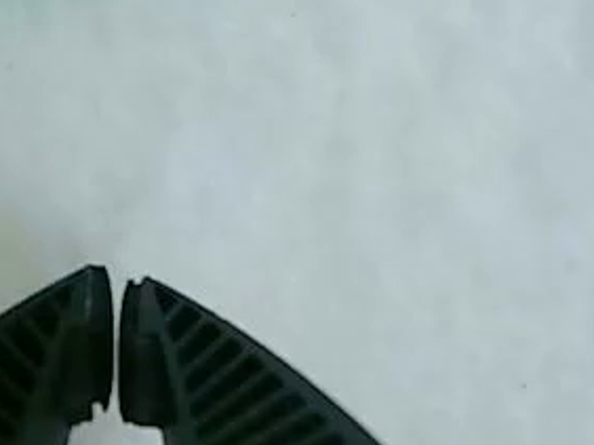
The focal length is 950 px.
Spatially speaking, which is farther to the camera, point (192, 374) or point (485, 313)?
point (485, 313)

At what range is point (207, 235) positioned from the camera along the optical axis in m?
0.18

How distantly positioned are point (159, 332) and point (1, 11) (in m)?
0.07

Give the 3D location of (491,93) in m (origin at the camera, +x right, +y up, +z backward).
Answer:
(0.041, 0.027, -0.207)

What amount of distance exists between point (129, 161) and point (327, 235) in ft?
0.14

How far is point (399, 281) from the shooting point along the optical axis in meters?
0.20

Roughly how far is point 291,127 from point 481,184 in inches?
1.79

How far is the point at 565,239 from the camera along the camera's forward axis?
0.21 m

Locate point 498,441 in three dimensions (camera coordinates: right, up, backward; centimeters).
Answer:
(4.1, -4.5, -20.4)

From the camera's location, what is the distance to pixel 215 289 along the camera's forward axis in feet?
0.58

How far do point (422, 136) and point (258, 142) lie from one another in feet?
0.12

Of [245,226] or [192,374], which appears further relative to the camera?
[245,226]

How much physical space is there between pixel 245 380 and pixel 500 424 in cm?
10.5

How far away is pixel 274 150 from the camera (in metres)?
0.18

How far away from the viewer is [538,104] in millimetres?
212

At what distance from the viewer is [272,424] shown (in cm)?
10.6

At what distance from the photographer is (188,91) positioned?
0.578 ft

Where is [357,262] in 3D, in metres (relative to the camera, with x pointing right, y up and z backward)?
(0.012, -0.008, -0.192)

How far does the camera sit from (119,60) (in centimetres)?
17.1

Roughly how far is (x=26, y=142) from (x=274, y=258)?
0.170 feet
